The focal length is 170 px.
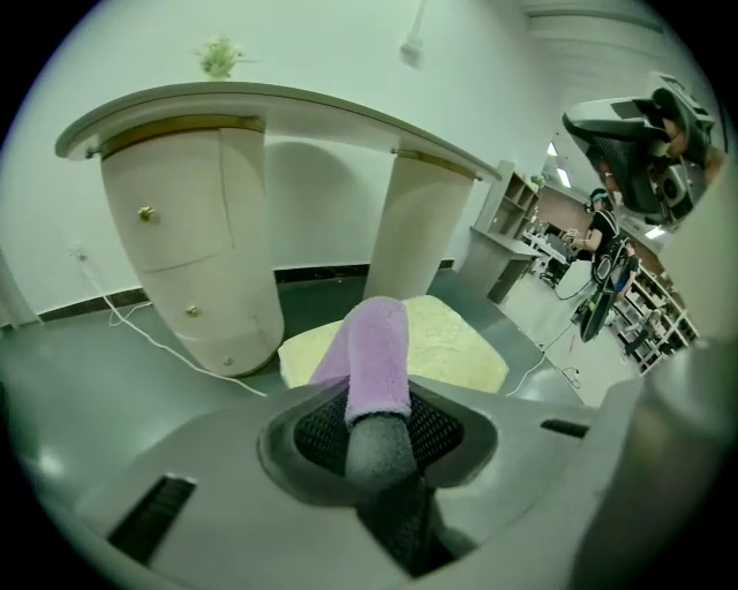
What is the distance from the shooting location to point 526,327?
1581 mm

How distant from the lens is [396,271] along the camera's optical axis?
2.090 ft

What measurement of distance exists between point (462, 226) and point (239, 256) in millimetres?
1489

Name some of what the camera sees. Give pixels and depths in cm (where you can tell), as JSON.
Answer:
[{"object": "cable", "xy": [134, 327]}, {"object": "cloth", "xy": [377, 354], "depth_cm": 9.5}, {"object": "seat", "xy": [452, 347], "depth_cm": 27.8}]

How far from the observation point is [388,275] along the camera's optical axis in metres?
0.663

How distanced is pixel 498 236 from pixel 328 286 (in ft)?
4.945

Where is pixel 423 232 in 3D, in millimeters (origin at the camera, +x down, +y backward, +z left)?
(-194, -525, -165)

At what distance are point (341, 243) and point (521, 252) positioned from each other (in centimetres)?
140.6

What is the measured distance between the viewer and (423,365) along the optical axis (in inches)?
9.45

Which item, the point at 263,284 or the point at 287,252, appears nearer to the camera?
the point at 263,284

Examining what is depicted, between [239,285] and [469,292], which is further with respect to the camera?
[469,292]

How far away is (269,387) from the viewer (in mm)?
515

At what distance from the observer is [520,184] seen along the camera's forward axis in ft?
3.515

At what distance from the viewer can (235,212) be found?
27.7cm

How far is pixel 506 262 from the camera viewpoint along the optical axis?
1156 millimetres

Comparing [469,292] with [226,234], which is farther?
[469,292]

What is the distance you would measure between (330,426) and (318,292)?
924mm

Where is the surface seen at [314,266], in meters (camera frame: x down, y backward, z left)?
(-0.151, -0.963, 0.331)
